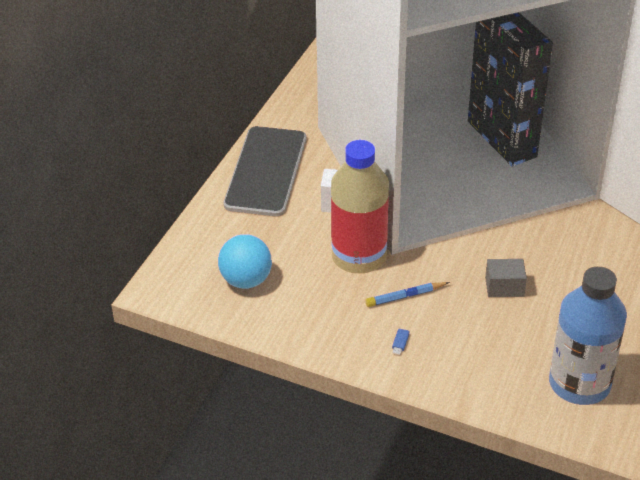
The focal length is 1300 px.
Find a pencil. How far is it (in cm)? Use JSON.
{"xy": [403, 293], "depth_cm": 135.7}
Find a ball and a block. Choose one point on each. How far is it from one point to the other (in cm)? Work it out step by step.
Ball: at (244, 261), depth ≈ 133.7 cm
Block: at (505, 278), depth ≈ 134.2 cm
Difference across the image ≈ 26.9 cm
Depth difference = 134.2 - 133.7 = 0.5 cm
Distance = sqrt(difference across the image^2 + depth difference^2) = sqrt(26.9^2 + 0.5^2) = 26.9 cm
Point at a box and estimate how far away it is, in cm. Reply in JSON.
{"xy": [509, 85], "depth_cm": 144.1}
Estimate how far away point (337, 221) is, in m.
1.353
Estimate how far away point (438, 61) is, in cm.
156.5
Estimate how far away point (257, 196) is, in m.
1.469
